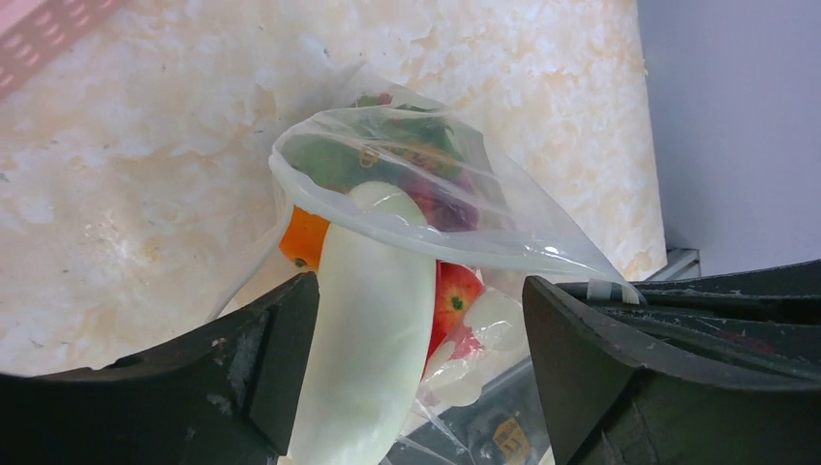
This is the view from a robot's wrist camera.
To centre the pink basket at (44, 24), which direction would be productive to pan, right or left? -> Left.
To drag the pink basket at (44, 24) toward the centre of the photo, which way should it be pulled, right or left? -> Right.
